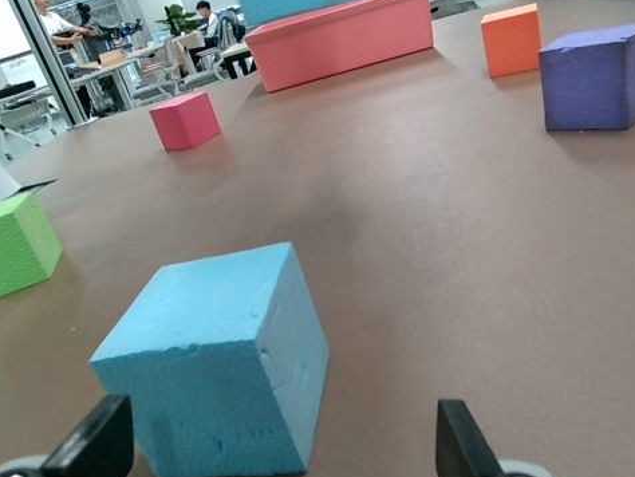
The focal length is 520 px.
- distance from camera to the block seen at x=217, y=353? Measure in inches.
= 6.3
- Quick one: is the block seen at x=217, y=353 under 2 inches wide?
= no
